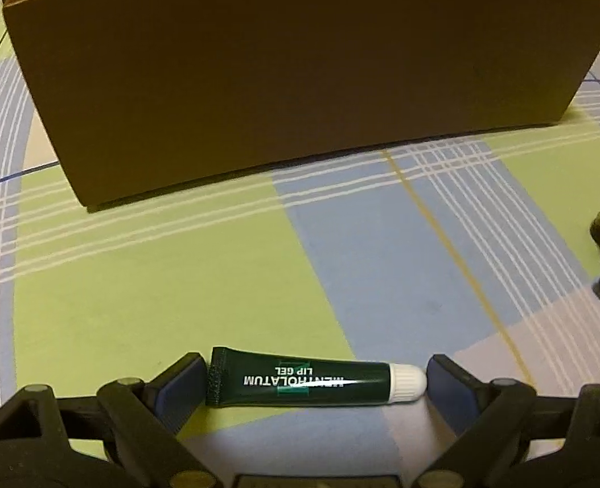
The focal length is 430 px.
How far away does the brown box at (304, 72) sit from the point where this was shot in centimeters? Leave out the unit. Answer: 18.1
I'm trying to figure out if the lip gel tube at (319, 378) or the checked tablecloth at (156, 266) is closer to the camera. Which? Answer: lip gel tube
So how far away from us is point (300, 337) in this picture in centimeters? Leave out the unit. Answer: 17.3
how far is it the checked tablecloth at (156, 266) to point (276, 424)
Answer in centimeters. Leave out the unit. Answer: 9.1
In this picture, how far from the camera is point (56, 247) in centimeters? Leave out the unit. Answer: 19.1
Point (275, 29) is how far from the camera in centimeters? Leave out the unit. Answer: 15.8
